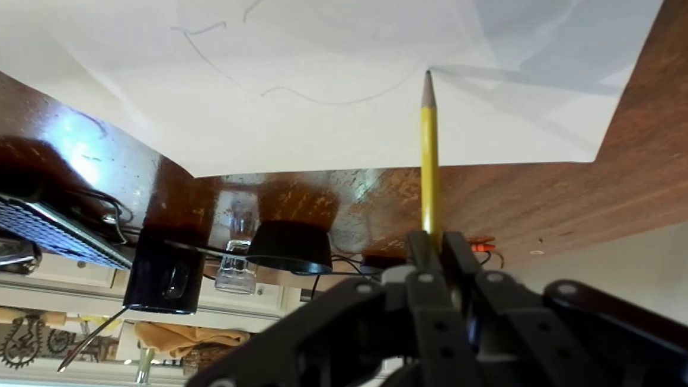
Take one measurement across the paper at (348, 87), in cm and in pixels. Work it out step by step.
Physical span ≈ 28.3 cm
Endpoints: (35, 87), (623, 87)
Apparent span = 623 - 35 = 588 px
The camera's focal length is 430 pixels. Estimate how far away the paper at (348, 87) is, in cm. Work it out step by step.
Depth = focal length · physical span / apparent span = 430 · 28.3 / 588 = 20.7 cm
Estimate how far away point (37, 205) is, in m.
0.38
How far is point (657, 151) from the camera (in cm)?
22.9
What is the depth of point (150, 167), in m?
0.32
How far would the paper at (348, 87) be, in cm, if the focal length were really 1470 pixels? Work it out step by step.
Depth = focal length · physical span / apparent span = 1470 · 28.3 / 588 = 70.8 cm
